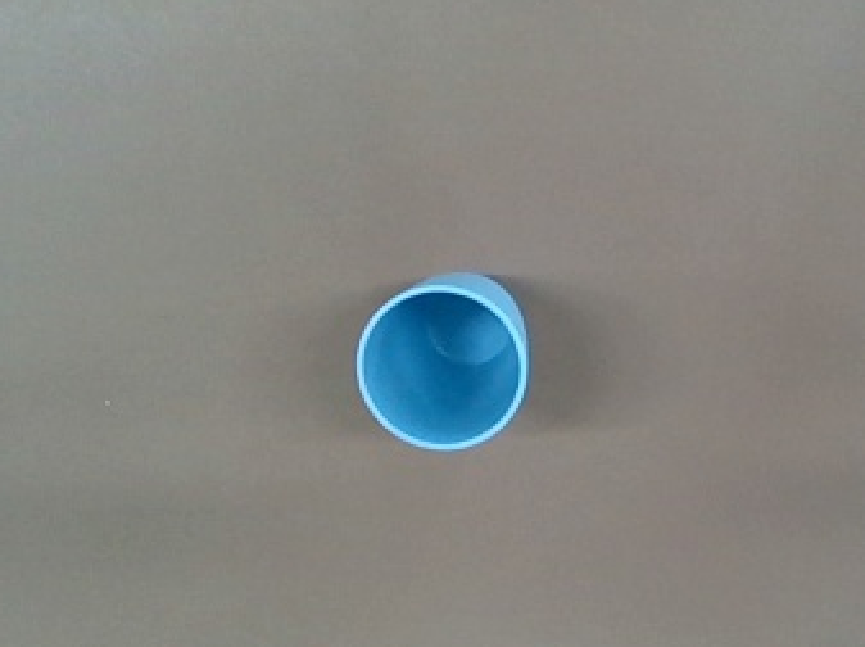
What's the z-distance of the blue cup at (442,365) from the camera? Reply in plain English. 0.547m from the camera.
